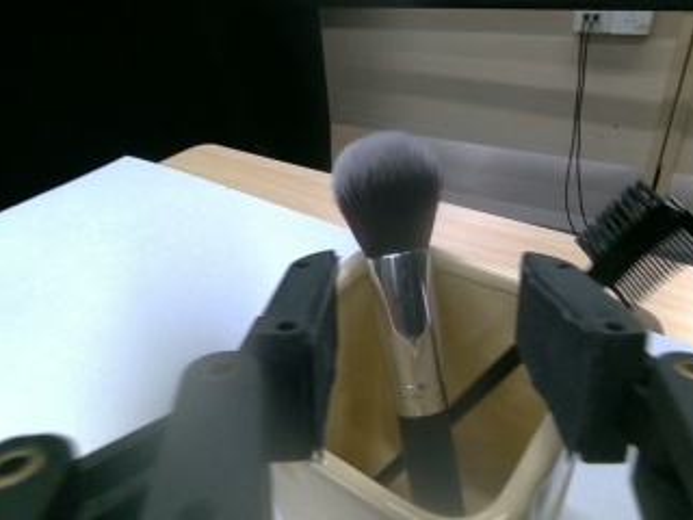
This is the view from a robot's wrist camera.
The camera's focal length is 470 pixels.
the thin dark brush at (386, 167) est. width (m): 0.03
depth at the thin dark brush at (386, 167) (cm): 14
